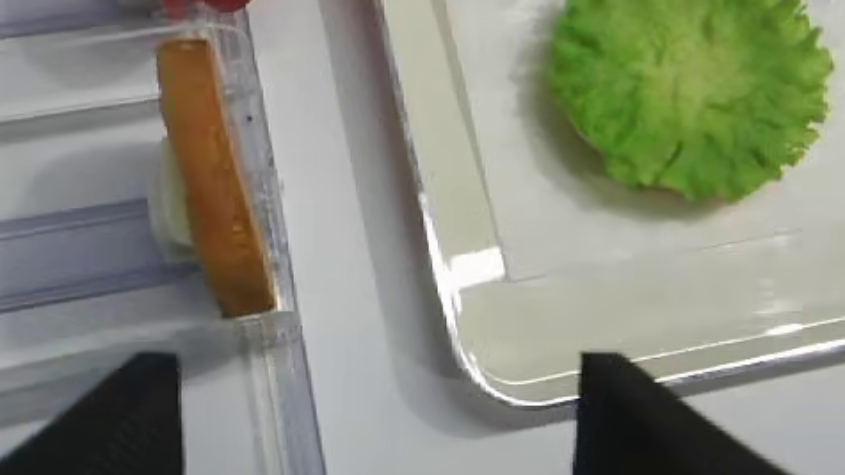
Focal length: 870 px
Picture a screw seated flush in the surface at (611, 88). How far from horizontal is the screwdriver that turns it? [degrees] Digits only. 86
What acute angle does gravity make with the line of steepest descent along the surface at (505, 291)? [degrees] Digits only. 89
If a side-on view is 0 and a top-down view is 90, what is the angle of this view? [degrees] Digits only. 74
